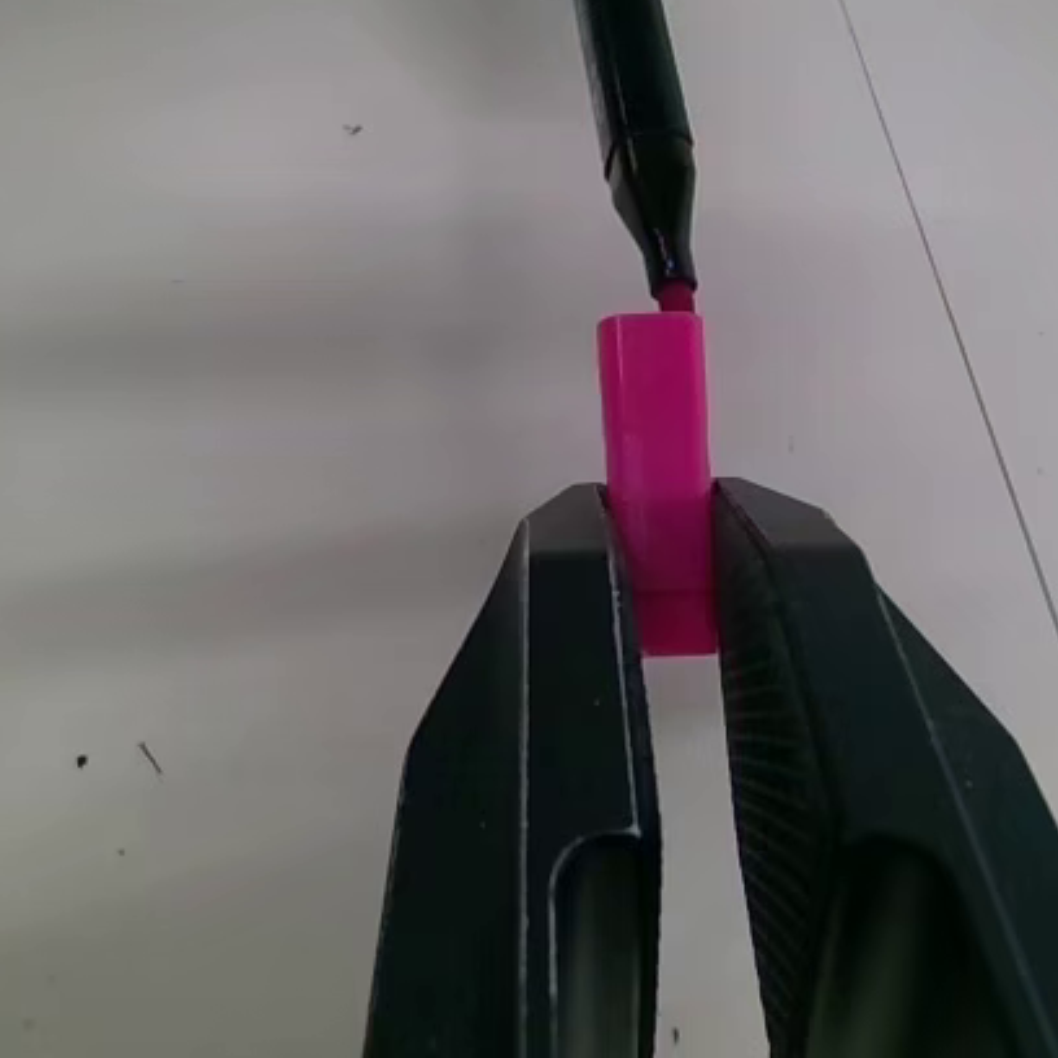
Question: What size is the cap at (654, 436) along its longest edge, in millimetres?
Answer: 33 mm

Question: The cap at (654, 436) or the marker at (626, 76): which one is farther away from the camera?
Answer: The marker

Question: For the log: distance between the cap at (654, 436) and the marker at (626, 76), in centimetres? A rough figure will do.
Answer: 6 cm

